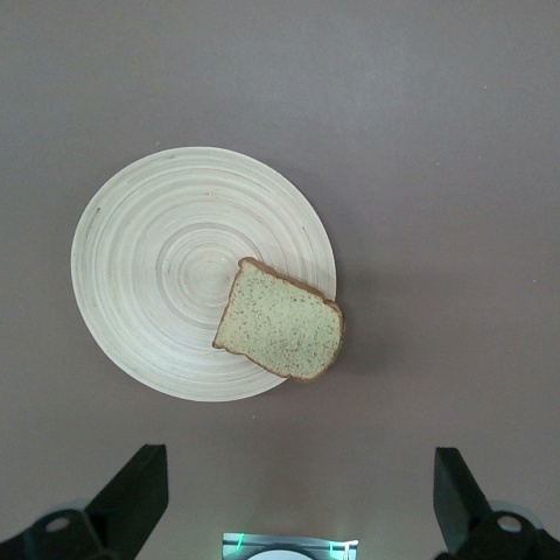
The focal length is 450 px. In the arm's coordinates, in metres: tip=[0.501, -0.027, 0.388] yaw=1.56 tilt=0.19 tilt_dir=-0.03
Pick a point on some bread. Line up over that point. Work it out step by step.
Bread: at (280, 320)
Going straight down, the gripper lands at: (322, 251)
Offset right in the image ≈ -0.050 m
Offset up in the image ≈ -0.076 m
Image right, in the arm's axes = (cos(yaw), sin(yaw)) = (cos(1.56), sin(1.56)) = (0.011, 1.000)
Image up, in the arm's axes = (-sin(yaw), cos(yaw)) = (-1.000, 0.011)
Move = offset right × image right + offset up × image up = -0.050 × (0.011, 1.000) + (-0.076) × (-1.000, 0.011) = (0.075, -0.051) m
Goal = tip + move = (0.501, -0.027) + (0.075, -0.051) = (0.576, -0.078) m
Distance to move = √(0.075² + (-0.051)²) = 0.091 m
Lined up before the move (within 0.02 m)? 0.091 ≥ 0.02, so no
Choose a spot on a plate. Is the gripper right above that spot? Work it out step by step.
Plate: at (165, 256)
Going straight down, the gripper lands at: (322, 251)
Offset right in the image ≈ -0.187 m
Offset up in the image ≈ -0.005 m
Image right, in the arm's axes = (cos(yaw), sin(yaw)) = (cos(1.56), sin(1.56)) = (0.011, 1.000)
Image up, in the arm's axes = (-sin(yaw), cos(yaw)) = (-1.000, 0.011)
Move = offset right × image right + offset up × image up = -0.187 × (0.011, 1.000) + (-0.005) × (-1.000, 0.011) = (0.003, -0.187) m
Goal = tip + move = (0.501, -0.027) + (0.003, -0.187) = (0.504, -0.214) m
Distance to move = √(0.003² + (-0.187)²) = 0.187 m
Lined up (within 0.02 m)? 0.187 ≥ 0.02, so no
